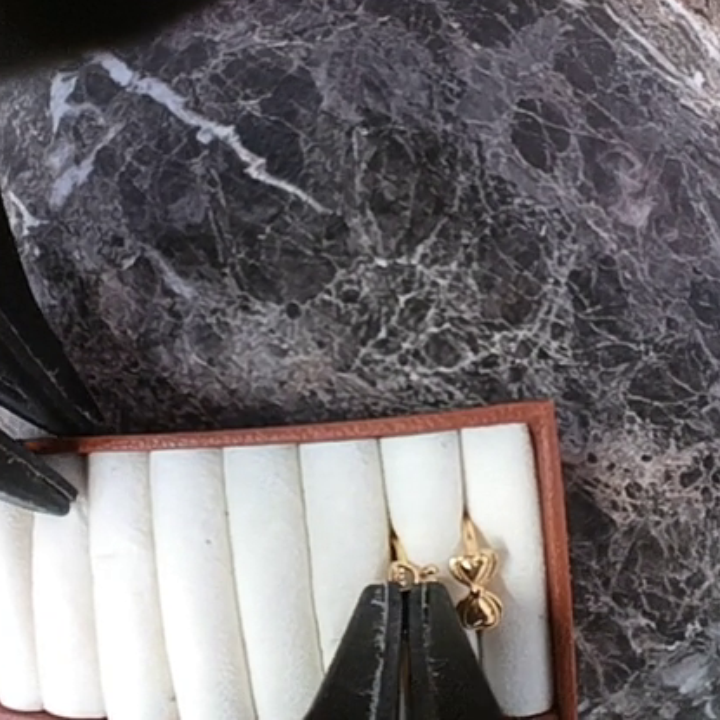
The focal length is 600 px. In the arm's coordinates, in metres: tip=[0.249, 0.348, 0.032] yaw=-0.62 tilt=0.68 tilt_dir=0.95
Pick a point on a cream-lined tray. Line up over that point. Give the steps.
Cream-lined tray: pixel (212, 559)
Where the gripper would land: (404, 580)
Gap right in the picture ≈ -0.034 m
Gap up in the picture ≈ 0.008 m
Picture right, in the arm's axes = (cos(yaw), sin(yaw)) = (cos(-0.62), sin(-0.62)) = (0.814, -0.581)
Picture up, in the arm's axes = (-sin(yaw), cos(yaw)) = (0.581, 0.814)
Move = gap right * picture right + gap up * picture up = -0.034 * (0.814, -0.581) + 0.008 * (0.581, 0.814) = (-0.023, 0.026) m
Goal = tip + move = (0.249, 0.348) + (-0.023, 0.026) = (0.226, 0.374) m
Length of the move = sqrt((-0.023)^2 + 0.026^2) = 0.035 m
Lined up to begin with (within 0.02 m)? 0.035 >= 0.02, so no
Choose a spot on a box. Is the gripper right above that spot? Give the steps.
Box: pixel (535, 415)
Where the gripper would land: (404, 580)
Gap right in the picture ≈ 0.023 m
Gap up in the picture ≈ 0.033 m
Picture right, in the arm's axes = (cos(yaw), sin(yaw)) = (cos(-0.62), sin(-0.62)) = (0.814, -0.581)
Picture up, in the arm's axes = (-sin(yaw), cos(yaw)) = (0.581, 0.814)
Move = gap right * picture right + gap up * picture up = 0.023 * (0.814, -0.581) + 0.033 * (0.581, 0.814) = (0.038, 0.013) m
Goal = tip + move = (0.249, 0.348) + (0.038, 0.013) = (0.287, 0.361) m
Length of the move = sqrt(0.038^2 + 0.013^2) = 0.040 m
Lined up (within 0.02 m)? 0.040 >= 0.02, so no
